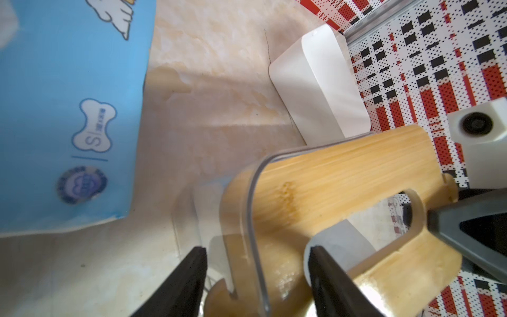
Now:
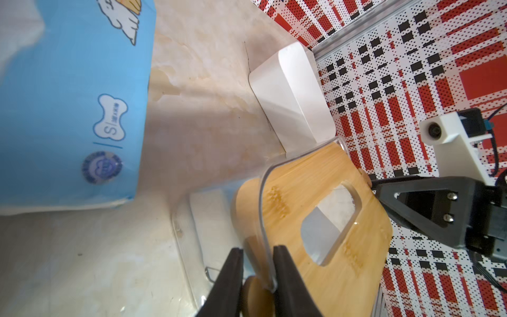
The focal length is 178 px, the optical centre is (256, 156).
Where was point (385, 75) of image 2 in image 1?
[436, 57]
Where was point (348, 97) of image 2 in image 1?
[386, 85]
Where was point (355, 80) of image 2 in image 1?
[395, 65]
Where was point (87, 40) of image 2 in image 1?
[69, 37]
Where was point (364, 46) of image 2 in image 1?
[409, 23]
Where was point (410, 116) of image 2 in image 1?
[469, 105]
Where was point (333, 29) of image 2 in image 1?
[370, 7]
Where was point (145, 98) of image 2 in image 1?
[139, 101]
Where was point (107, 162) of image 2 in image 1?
[88, 178]
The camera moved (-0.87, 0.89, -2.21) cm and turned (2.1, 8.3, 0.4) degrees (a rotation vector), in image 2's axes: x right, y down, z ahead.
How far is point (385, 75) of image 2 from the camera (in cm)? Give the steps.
In image 1: (436, 57)
Lens distortion: small, but non-square pixels can throw off triangulation
Depth ~ 53.0 cm
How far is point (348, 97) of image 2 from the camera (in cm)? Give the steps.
In image 1: (386, 85)
Lens distortion: small
Without the rotation = (386, 85) rotated by (-2.1, -8.3, -0.4) degrees = (348, 97)
Shift in x = 348 - 348 = 0 px, too small to triangulate
Depth ~ 59.9 cm
